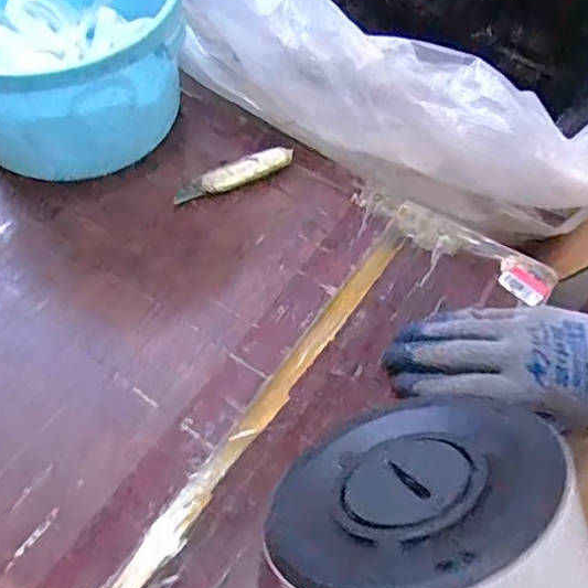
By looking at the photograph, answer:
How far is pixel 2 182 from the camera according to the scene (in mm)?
543

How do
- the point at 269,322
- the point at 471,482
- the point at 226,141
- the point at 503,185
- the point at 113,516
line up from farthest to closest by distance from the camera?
the point at 226,141 → the point at 503,185 → the point at 269,322 → the point at 113,516 → the point at 471,482

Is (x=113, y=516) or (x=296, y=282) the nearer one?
(x=113, y=516)

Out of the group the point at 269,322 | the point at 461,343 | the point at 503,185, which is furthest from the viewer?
the point at 503,185

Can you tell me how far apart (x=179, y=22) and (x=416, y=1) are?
0.375 m

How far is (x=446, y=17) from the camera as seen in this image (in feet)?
2.441

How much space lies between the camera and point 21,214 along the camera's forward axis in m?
0.522

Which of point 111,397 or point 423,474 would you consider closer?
point 423,474

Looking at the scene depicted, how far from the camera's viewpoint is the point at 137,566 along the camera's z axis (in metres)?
0.366

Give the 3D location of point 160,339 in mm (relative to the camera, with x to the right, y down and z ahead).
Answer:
(-97, 33, 456)

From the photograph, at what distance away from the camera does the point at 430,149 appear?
0.520 metres

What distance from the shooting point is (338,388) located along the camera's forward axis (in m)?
0.434

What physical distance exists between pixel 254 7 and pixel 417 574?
466 millimetres

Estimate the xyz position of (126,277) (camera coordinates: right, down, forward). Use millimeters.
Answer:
(-131, -13, 487)

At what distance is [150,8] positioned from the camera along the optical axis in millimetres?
584

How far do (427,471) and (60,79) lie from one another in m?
0.369

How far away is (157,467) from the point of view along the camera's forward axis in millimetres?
399

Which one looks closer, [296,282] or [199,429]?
[199,429]

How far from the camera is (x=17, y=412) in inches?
16.57

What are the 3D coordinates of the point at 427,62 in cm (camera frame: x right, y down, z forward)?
(11.3, -19.6, 53.1)

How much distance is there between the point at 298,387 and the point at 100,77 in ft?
0.889

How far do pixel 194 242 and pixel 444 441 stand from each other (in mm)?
279

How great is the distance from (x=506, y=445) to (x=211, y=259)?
28.4 cm
